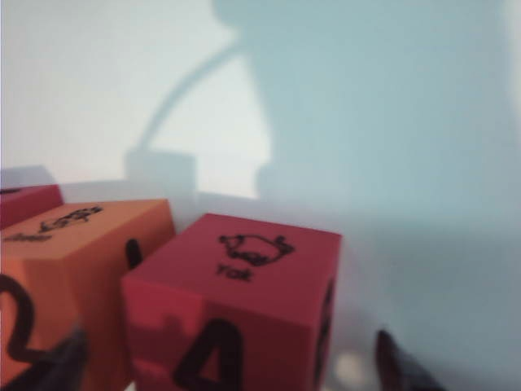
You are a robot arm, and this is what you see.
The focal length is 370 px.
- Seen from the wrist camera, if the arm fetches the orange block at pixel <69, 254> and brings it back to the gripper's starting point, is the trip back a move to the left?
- No.
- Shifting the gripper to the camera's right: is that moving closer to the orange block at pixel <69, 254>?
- No.
